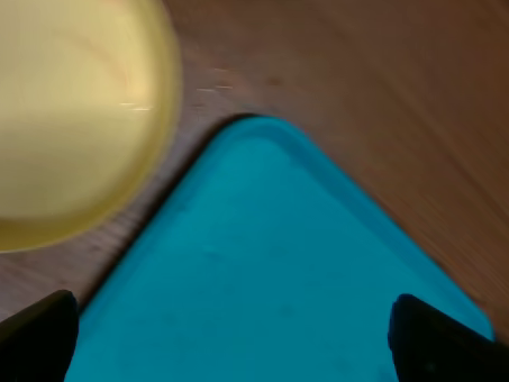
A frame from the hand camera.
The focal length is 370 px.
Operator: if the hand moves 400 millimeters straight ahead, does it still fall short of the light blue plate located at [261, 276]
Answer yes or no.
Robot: no
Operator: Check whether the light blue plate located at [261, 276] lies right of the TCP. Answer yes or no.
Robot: yes
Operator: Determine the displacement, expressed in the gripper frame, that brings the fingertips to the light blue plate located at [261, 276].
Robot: right 22 millimeters; down 133 millimeters; forward 166 millimeters
